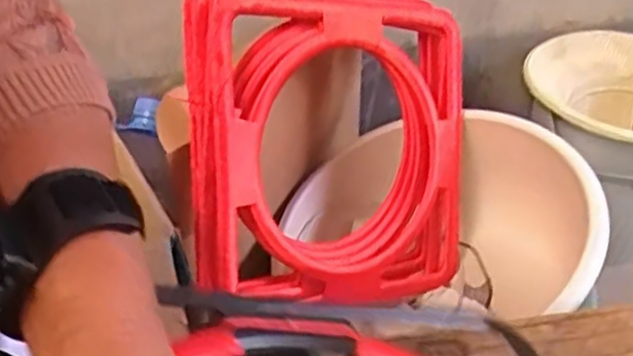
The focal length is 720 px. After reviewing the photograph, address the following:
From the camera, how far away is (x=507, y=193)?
97.4 cm

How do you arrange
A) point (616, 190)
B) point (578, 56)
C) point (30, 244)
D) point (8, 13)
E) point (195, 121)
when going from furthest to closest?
point (578, 56)
point (616, 190)
point (195, 121)
point (8, 13)
point (30, 244)

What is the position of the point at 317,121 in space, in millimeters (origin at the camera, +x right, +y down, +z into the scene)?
(1, -77, 979)

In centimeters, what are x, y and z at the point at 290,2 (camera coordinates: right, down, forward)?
(-2.8, -19.1, 79.3)

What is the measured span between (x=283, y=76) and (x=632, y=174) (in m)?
0.528

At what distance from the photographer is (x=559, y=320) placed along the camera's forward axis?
651 millimetres

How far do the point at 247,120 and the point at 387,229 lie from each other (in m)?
0.272

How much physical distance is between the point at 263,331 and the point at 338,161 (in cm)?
64.1

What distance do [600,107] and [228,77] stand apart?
2.199 feet

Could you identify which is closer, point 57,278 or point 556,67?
point 57,278

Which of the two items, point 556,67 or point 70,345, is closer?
point 70,345

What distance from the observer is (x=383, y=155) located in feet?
3.271

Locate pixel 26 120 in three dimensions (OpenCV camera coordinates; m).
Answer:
(-0.122, -0.024, 0.299)

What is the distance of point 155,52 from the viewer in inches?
36.18

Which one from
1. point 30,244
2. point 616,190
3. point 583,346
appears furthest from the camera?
point 616,190

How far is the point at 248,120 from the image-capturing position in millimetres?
753

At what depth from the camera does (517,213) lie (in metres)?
0.975

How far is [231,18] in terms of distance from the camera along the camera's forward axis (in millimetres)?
730

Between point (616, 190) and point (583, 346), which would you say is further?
point (616, 190)

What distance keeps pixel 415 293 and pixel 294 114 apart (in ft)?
0.916

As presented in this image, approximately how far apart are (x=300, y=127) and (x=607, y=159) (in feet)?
1.369

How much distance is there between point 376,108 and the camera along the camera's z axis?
1227 millimetres

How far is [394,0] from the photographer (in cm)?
88.9
